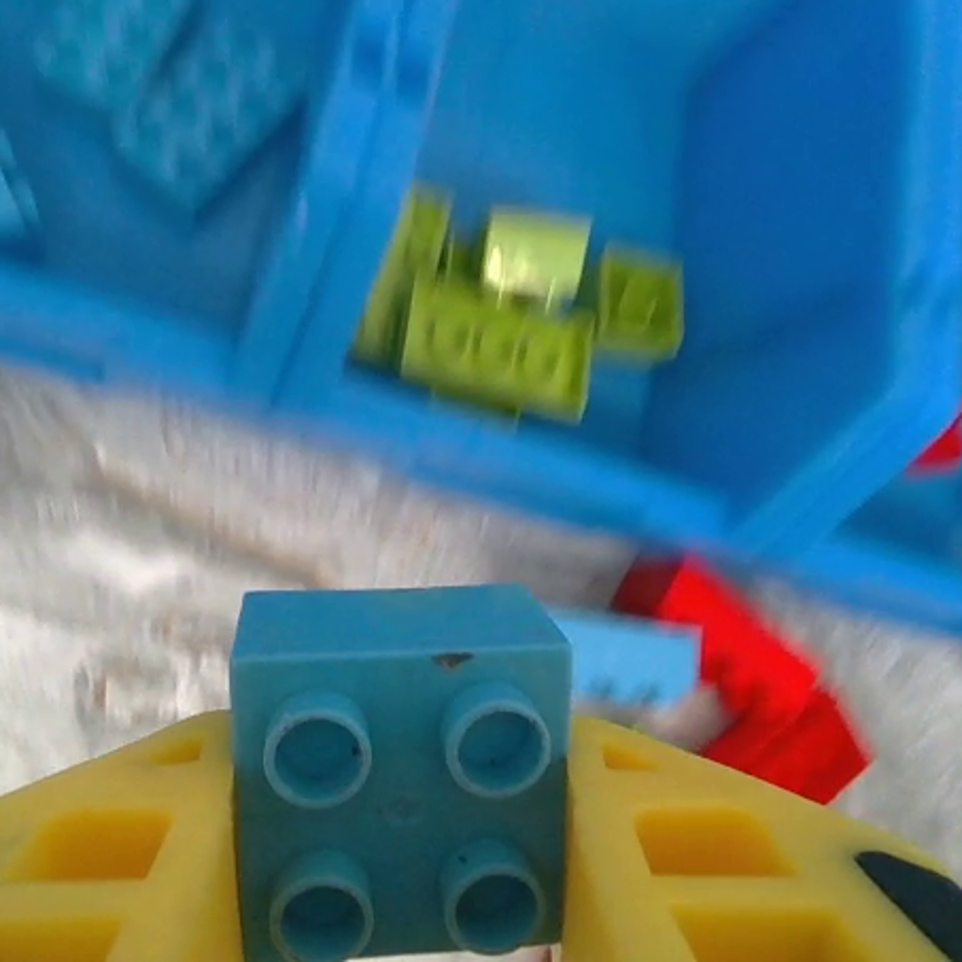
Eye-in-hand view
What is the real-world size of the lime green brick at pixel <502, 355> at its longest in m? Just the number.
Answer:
0.062
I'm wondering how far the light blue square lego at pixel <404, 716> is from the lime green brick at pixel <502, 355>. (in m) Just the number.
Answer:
0.208
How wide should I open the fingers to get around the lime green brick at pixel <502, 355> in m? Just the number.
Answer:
0.034
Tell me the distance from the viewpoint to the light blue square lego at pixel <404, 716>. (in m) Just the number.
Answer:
0.077
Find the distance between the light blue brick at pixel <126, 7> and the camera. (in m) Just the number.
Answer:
0.258
